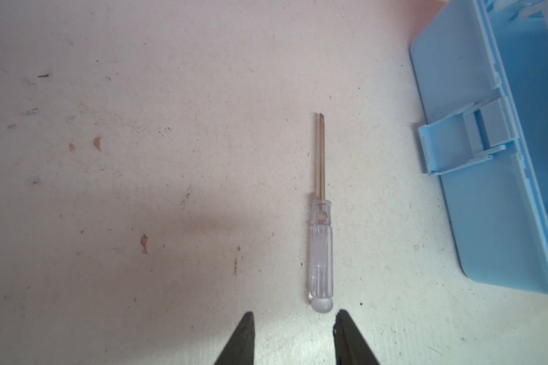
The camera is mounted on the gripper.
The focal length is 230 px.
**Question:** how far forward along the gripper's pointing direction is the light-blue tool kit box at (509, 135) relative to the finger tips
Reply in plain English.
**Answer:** Ignoring sideways offset, the light-blue tool kit box at (509, 135) is ahead of the fingertips along the gripper's pointing direction by 10.7 centimeters.

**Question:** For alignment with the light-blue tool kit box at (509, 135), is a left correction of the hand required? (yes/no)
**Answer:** no

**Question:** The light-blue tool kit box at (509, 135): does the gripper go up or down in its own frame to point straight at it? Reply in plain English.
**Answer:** For pointing at the light-blue tool kit box at (509, 135), the required vertical shift in the gripper frame is up.

